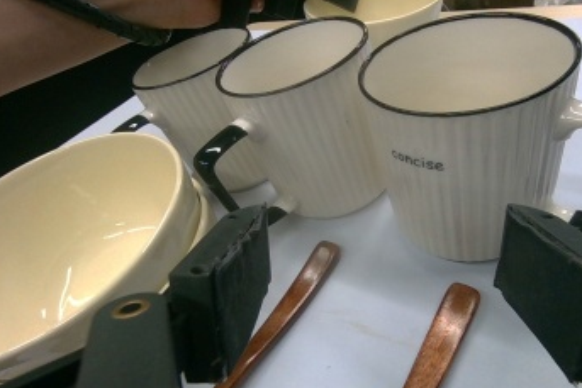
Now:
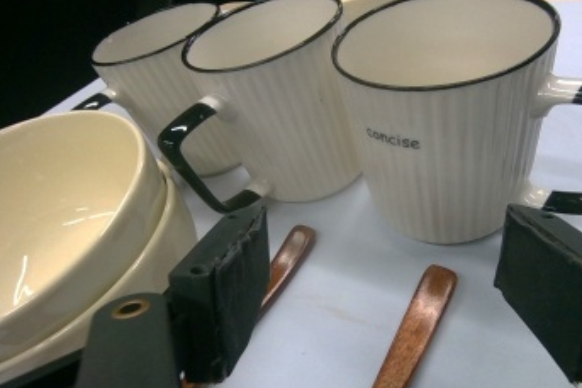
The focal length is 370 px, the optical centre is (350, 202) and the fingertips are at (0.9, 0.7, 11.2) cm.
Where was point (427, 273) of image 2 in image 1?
[449, 291]
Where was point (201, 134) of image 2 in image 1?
[232, 154]
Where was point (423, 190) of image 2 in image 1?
[446, 209]
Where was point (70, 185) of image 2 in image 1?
[111, 201]
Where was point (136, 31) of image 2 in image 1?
[172, 56]
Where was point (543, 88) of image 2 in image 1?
[566, 112]
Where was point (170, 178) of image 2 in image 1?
[204, 196]
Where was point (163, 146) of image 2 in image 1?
[198, 166]
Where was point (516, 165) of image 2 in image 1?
[539, 185]
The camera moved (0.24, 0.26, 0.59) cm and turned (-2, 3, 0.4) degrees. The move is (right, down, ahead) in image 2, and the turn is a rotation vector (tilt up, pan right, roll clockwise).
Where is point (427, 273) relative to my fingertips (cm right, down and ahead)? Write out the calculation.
Match in image 1: (449, 291)
Lens distortion: small
Without the rotation = (449, 291) rotated by (2, -3, -0.4) degrees = (428, 276)
Parallax in y = 276 − 273 = 3 px, too small to triangulate
Depth by eye ≈ 17.6 cm
Right of the camera = (x − centre x) × depth / focal length = (427 − 350) × 17.6 / 370 = 3.7 cm
Down from the camera = (y − centre y) × depth / focal length = (273 − 202) × 17.6 / 370 = 3.4 cm
From the fingertips = (right, down, depth) − fingertips = (3.7, 3.4, 17.6) − (0.9, 0.7, 11.2) = (2.8, 2.7, 6.4) cm
Between the fingers? no
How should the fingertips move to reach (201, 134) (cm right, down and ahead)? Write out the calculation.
Match in image 1: (232, 154)
Lens distortion: small
Without the rotation = (232, 154) rotated by (2, -3, -0.4) degrees = (209, 141)
Parallax in x = 209 − 201 = 8 px, too small to triangulate
Depth by eye ≈ 24.3 cm
Right of the camera = (x − centre x) × depth / focal length = (201 − 350) × 24.3 / 370 = -9.8 cm
Down from the camera = (y − centre y) × depth / focal length = (134 − 202) × 24.3 / 370 = -4.5 cm
From the fingertips = (right, down, depth) − fingertips = (-9.8, -4.5, 24.3) − (0.9, 0.7, 11.2) = (-10.7, -5.2, 13.1) cm
Between the fingers? no
